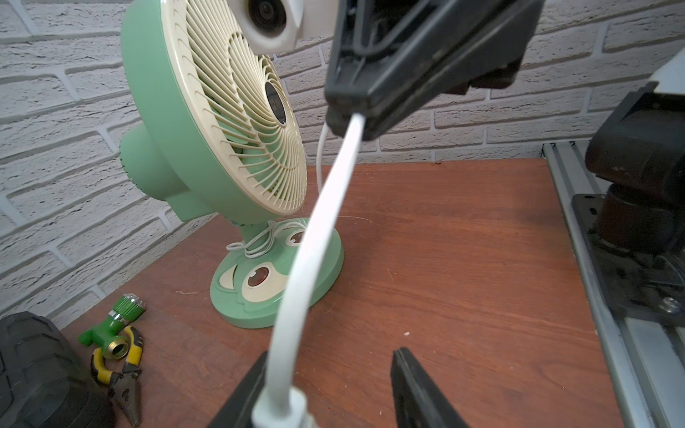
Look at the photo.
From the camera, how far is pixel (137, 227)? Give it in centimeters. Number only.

52.8

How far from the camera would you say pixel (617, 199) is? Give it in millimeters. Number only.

236

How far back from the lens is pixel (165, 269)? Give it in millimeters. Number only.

478

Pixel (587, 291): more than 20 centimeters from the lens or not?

Yes.

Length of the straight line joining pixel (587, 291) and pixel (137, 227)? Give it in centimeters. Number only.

75.4

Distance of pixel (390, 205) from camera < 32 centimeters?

No.

